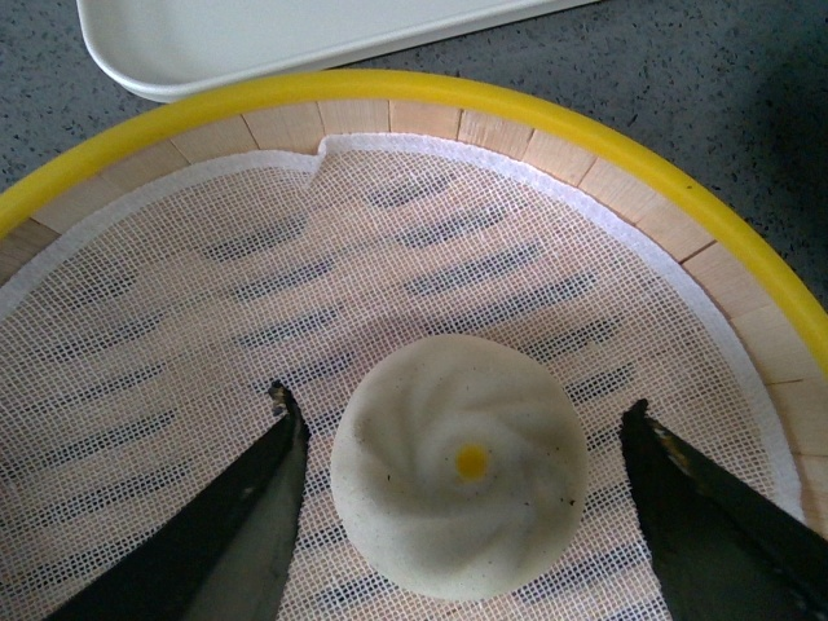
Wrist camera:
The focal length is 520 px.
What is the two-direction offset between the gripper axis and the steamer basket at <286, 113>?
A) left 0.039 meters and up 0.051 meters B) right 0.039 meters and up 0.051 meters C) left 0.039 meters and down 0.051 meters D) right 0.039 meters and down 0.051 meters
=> A) left 0.039 meters and up 0.051 meters
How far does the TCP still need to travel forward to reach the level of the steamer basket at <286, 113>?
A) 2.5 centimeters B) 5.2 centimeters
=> B) 5.2 centimeters
